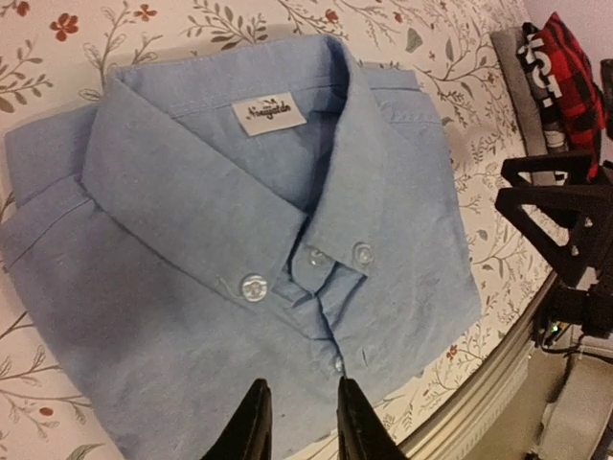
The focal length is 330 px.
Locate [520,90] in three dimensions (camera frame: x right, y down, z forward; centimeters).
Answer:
(28.3, -17.6, 33.6)

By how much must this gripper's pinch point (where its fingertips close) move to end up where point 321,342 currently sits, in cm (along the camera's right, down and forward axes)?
(0.9, 0.9, 6.8)

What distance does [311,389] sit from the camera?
15.7 cm

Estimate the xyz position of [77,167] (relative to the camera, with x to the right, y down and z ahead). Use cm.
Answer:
(-9.6, -2.5, 11.4)

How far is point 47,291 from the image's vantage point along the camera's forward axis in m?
0.104

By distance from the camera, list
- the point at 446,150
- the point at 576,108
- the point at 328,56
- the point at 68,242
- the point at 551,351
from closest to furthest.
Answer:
the point at 68,242 < the point at 328,56 < the point at 446,150 < the point at 576,108 < the point at 551,351

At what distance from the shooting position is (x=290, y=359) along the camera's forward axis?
0.501 ft

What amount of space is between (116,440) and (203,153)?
0.138 meters

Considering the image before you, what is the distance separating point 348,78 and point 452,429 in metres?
0.383

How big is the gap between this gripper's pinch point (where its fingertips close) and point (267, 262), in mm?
60

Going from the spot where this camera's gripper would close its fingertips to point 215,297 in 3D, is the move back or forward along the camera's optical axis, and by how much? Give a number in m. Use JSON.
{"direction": "forward", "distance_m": 0.038}

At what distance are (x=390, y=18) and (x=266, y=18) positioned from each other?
0.394 ft

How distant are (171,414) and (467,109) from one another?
13.69 inches

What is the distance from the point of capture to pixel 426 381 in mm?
269

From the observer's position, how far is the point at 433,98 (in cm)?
25.9

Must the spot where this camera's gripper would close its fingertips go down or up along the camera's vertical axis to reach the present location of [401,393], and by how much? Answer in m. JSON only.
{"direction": "down", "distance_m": 0.094}

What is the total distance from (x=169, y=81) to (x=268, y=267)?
9.3 cm

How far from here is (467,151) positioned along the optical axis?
0.944 ft

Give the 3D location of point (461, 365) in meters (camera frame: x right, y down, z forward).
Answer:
(0.168, 0.149, 0.300)

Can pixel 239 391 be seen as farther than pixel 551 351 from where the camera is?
No

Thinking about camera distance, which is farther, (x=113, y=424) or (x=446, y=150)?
(x=446, y=150)

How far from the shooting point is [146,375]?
0.388ft

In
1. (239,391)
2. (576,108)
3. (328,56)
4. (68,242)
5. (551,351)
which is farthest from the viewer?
(551,351)

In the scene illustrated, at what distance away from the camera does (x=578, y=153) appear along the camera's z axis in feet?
0.612

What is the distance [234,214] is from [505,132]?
14.24 inches

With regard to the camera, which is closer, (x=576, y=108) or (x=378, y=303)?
(x=378, y=303)

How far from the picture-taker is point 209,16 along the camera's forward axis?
15.8cm
